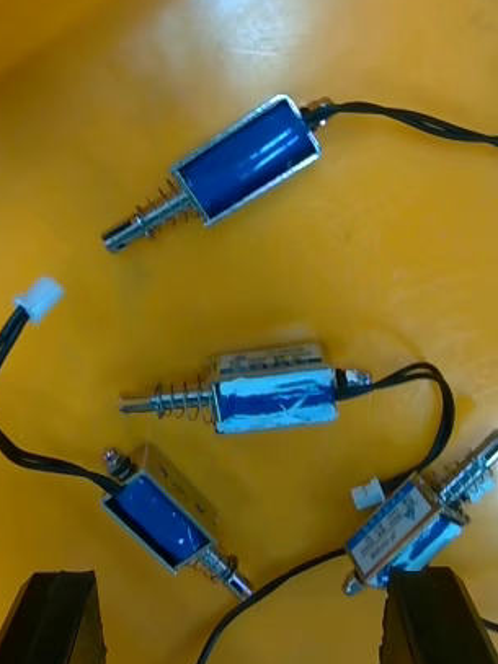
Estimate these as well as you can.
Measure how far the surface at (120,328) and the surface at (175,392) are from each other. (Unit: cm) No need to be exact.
2cm
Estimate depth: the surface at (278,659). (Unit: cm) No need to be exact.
20cm
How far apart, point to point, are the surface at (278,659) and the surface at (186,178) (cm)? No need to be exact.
15cm
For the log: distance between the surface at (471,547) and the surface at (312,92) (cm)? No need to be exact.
14cm
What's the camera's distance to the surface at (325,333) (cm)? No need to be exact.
16cm
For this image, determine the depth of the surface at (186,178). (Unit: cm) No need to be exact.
14cm
